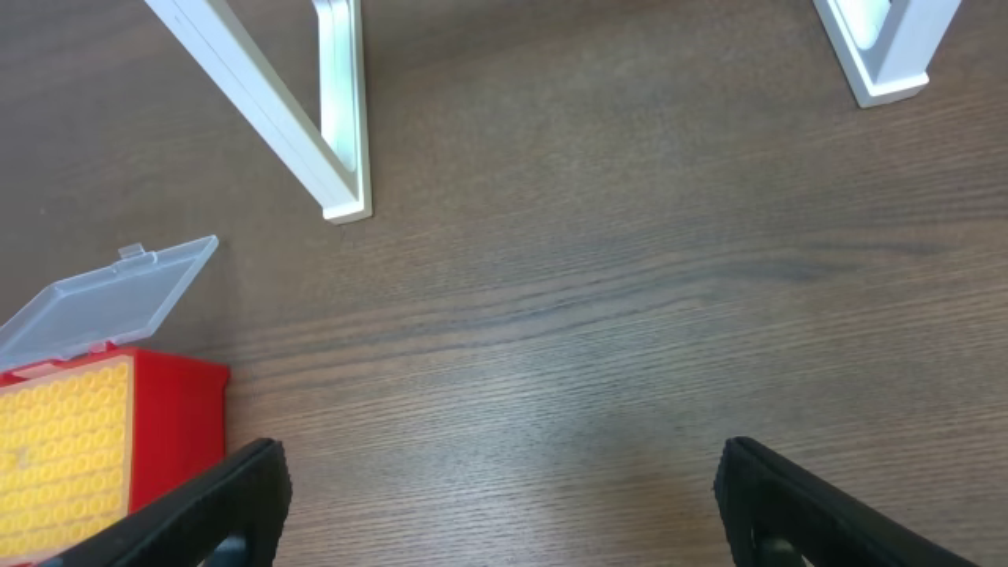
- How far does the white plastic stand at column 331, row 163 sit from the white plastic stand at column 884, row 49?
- about 10.4 in
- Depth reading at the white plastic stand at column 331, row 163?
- about 10.5 in
